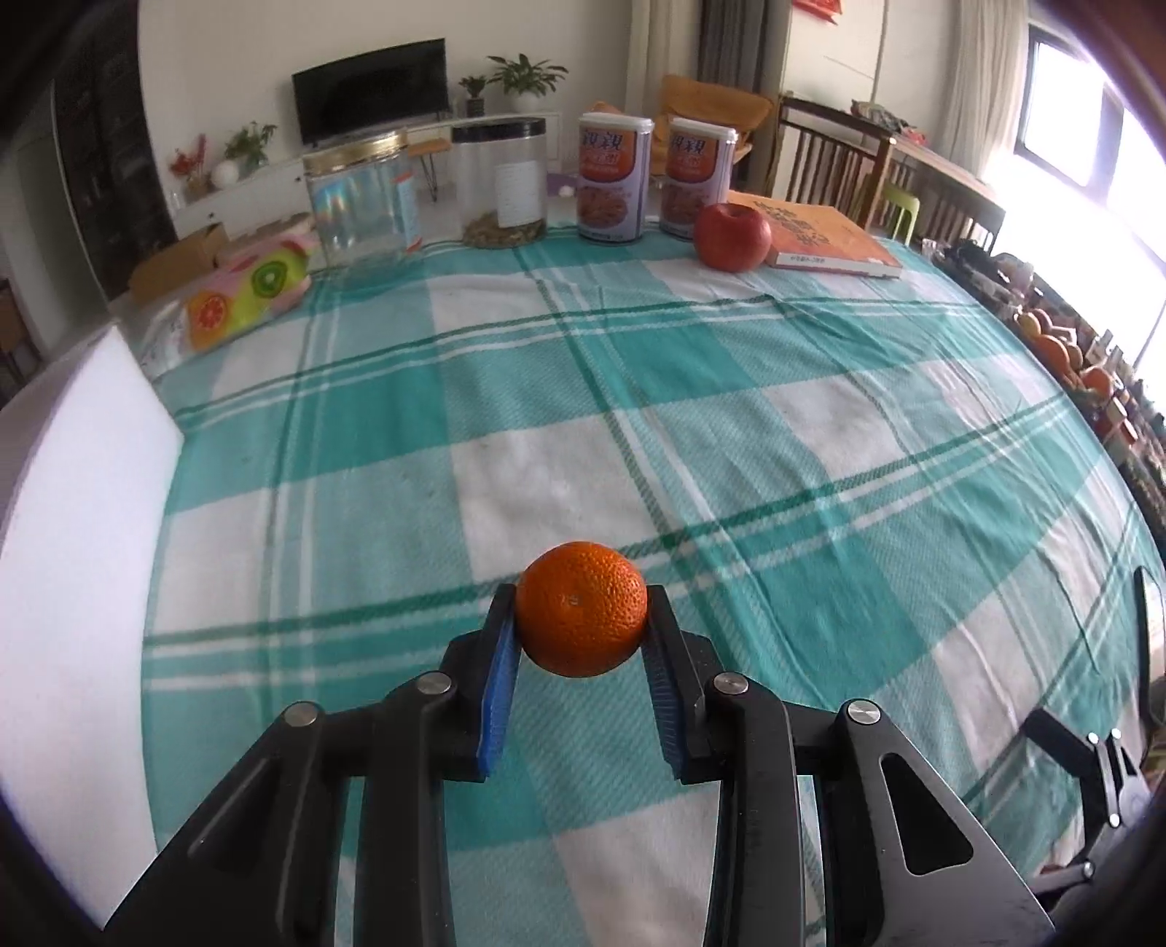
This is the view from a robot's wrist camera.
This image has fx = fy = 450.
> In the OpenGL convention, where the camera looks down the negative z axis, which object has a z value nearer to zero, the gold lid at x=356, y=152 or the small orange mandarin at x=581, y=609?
The small orange mandarin.
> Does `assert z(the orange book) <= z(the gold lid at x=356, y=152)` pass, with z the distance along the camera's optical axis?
No.
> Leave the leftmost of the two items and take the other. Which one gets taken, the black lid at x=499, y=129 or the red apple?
The red apple.
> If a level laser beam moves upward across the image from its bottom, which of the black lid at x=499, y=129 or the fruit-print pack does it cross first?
The fruit-print pack.
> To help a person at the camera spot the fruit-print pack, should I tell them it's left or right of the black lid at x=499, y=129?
Left.
